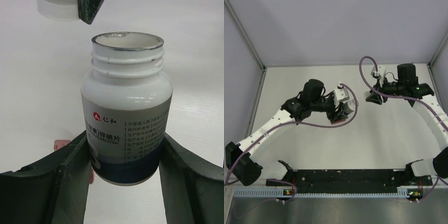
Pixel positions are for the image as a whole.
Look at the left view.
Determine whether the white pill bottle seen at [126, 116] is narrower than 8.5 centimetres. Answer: Yep
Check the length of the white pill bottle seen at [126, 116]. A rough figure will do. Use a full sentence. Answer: The estimate for the length of the white pill bottle seen at [126, 116] is 9 centimetres.
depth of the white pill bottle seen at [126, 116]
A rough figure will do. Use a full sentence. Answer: The camera's distance to the white pill bottle seen at [126, 116] comes out to 8 centimetres.
